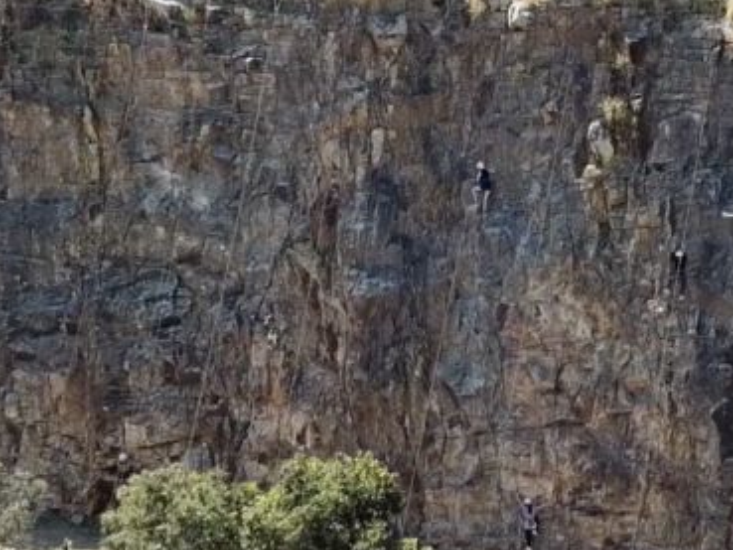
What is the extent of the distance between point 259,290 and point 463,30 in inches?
321

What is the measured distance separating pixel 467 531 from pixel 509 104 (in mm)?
10312

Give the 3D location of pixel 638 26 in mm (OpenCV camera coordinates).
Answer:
(6391, -5829, 32925)

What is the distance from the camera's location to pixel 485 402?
33.4 m

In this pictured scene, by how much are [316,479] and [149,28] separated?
14.7 m

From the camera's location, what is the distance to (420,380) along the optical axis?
33.9 metres

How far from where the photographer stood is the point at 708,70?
106 feet

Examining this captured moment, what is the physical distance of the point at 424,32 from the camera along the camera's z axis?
34470mm

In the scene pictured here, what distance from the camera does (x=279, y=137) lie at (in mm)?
35290

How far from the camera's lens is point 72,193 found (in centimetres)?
3669

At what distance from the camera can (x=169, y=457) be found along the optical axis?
35748 mm

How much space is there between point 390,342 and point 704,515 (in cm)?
837

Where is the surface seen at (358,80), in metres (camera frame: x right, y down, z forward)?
(-0.19, -4.79, 34.67)

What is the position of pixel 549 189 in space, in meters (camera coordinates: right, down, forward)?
(4.36, -2.04, 33.48)

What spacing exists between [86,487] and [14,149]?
895cm

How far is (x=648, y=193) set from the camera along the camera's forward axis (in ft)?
107

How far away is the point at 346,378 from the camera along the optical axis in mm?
34372

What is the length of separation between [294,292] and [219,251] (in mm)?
2306
